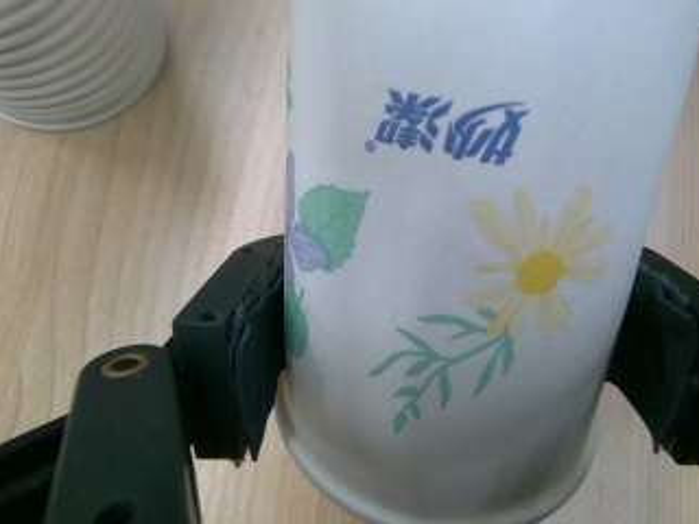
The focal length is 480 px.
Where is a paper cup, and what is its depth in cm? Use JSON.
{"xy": [486, 112], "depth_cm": 5.3}
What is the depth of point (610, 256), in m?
0.065
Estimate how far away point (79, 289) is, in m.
0.157
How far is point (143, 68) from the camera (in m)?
0.166
